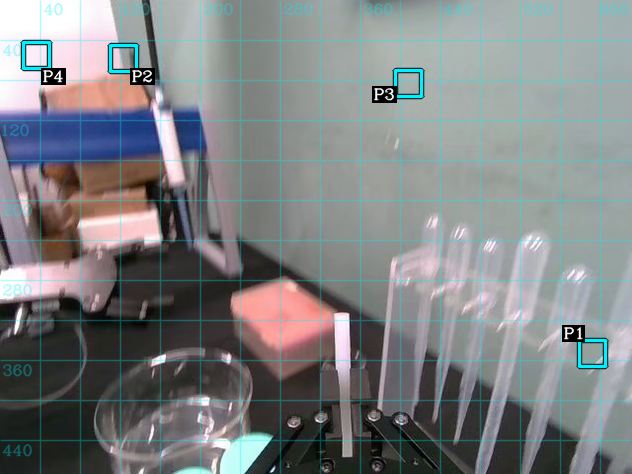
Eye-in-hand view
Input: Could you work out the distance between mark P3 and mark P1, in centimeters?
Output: 54.1 cm
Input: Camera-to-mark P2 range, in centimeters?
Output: 216.5 cm
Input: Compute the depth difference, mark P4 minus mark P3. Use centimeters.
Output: 127.8 cm
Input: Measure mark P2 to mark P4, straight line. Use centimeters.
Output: 41.1 cm
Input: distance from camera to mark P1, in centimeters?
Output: 57.4 cm
